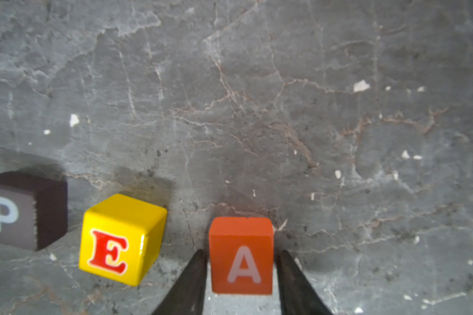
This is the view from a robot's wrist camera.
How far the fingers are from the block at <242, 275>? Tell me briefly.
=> approx 1.4 cm
